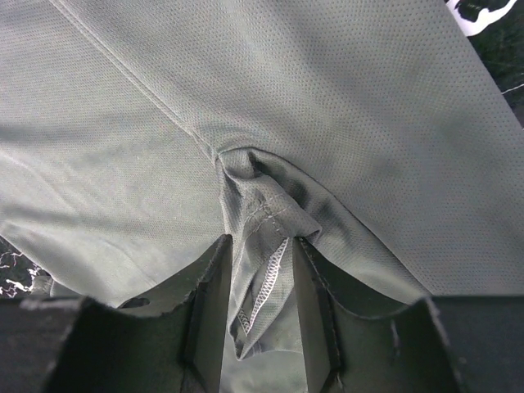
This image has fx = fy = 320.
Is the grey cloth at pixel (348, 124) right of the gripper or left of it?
right
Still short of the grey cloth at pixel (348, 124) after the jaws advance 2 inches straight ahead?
No
